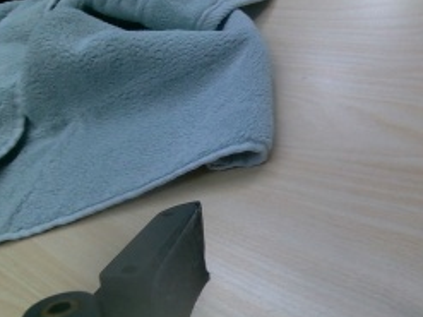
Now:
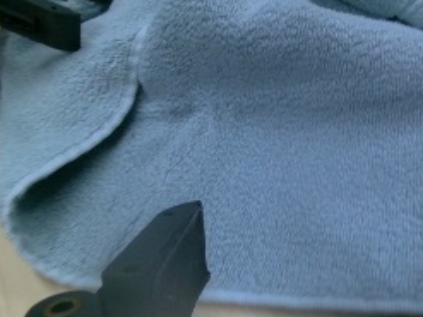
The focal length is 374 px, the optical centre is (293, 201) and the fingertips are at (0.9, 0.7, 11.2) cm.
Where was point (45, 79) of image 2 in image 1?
out of view
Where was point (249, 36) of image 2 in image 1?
[84, 58]
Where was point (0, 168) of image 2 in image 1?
out of view
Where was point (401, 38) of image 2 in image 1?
[178, 36]
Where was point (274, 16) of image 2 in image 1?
[97, 42]
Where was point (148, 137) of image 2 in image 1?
[37, 149]
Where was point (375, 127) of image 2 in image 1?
[184, 94]
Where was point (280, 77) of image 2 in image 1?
[115, 81]
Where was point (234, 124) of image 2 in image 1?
[96, 122]
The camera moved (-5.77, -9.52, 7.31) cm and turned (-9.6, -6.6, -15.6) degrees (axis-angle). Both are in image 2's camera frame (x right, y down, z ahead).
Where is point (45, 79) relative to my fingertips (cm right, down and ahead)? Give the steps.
Match in image 1: out of view, so can't triangulate
Depth ≈ 21.2 cm
Right of the camera ≈ -14.3 cm
Down from the camera ≈ -7.0 cm
From the fingertips = (right, down, depth) - fingertips = (-14.3, -7.0, 21.2) - (0.9, 0.7, 11.2) = (-15.2, -7.7, 10.0) cm
Would closing now pinch that exact spot? no
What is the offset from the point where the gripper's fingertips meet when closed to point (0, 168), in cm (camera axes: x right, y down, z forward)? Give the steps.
Match in image 1: out of view, so can't triangulate
Depth ≈ 18.6 cm
Right of the camera ≈ -14.8 cm
Down from the camera ≈ -1.7 cm
From the fingertips = (right, down, depth) - fingertips = (-14.8, -1.7, 18.6) - (0.9, 0.7, 11.2) = (-15.7, -2.4, 7.4) cm
Would closing now pinch that exact spot? no
